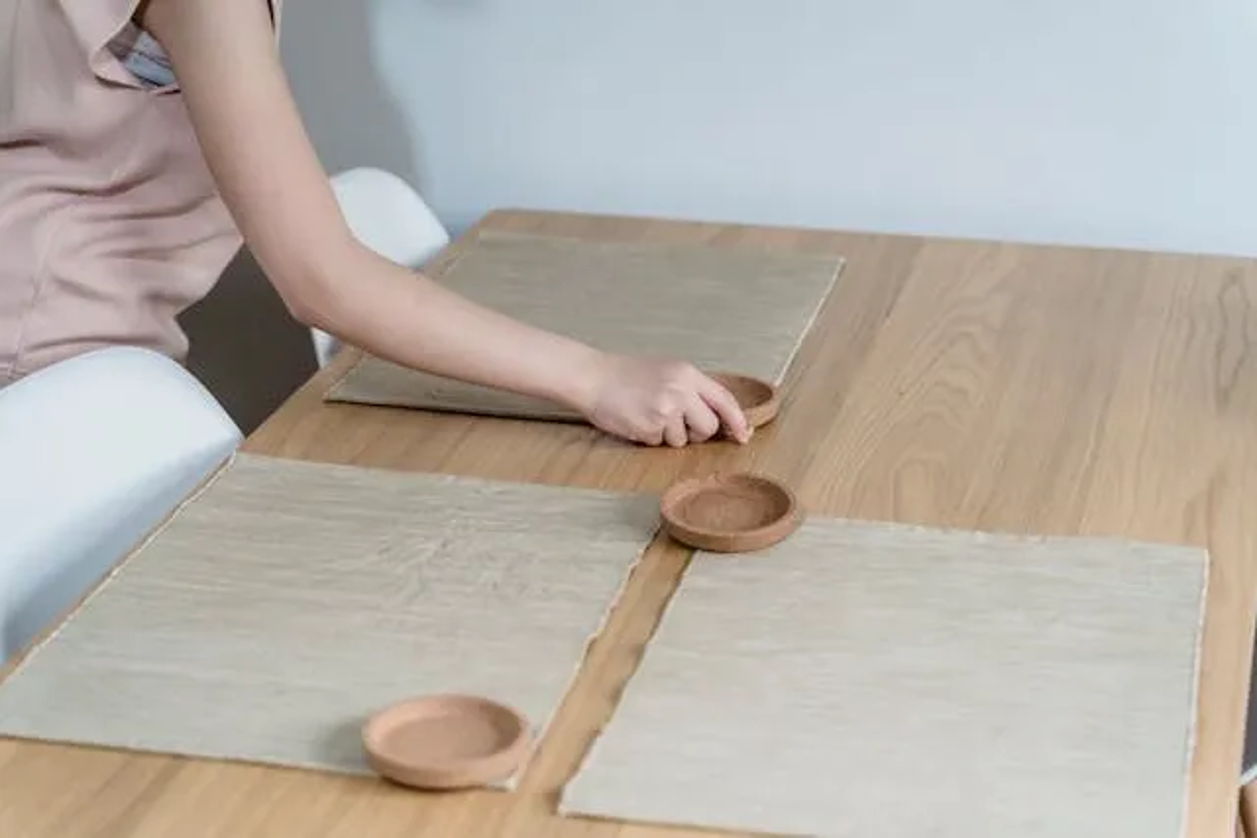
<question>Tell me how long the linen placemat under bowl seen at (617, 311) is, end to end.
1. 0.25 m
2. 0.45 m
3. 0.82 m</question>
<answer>2</answer>
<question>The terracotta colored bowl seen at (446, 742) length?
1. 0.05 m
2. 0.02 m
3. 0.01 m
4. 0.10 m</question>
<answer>4</answer>
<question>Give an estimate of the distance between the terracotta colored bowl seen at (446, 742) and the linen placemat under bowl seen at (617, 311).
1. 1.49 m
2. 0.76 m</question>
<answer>2</answer>
